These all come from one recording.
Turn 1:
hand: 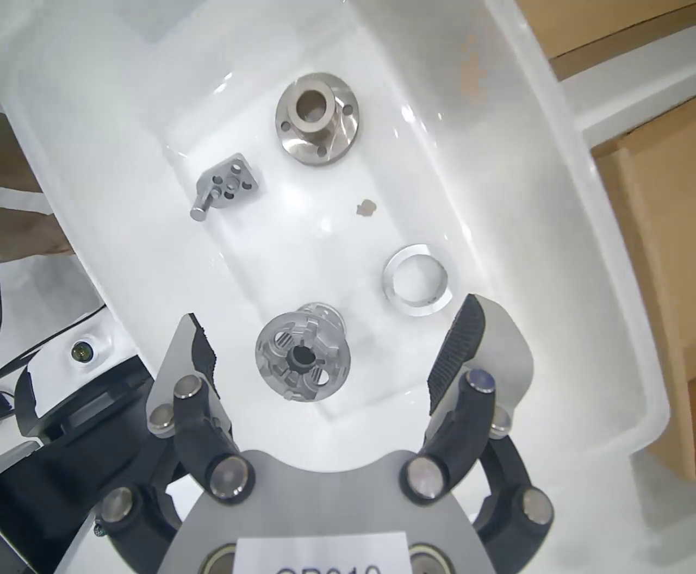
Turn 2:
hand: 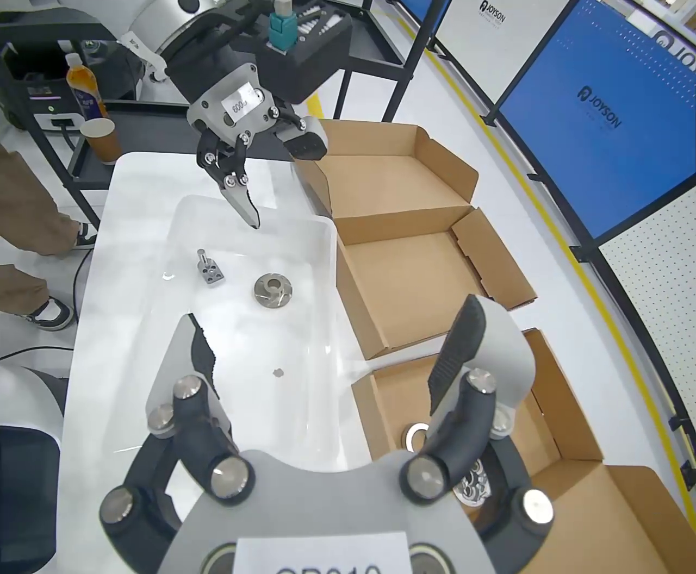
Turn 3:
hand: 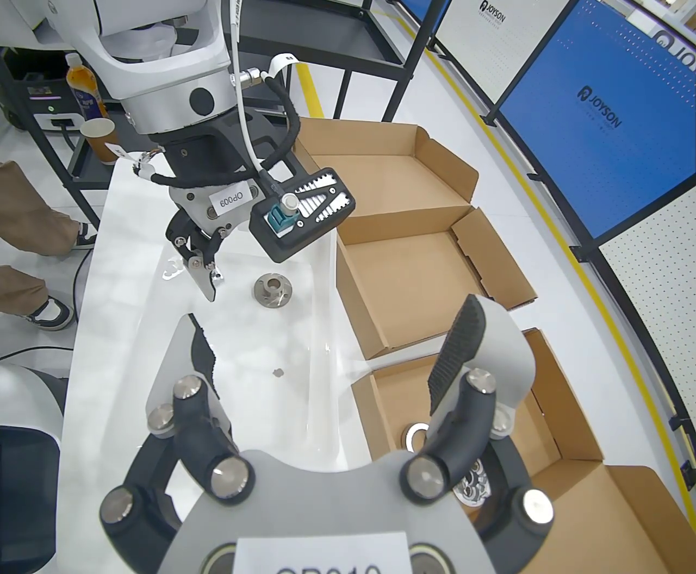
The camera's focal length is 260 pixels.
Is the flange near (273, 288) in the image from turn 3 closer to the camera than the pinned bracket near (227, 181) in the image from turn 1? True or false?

False

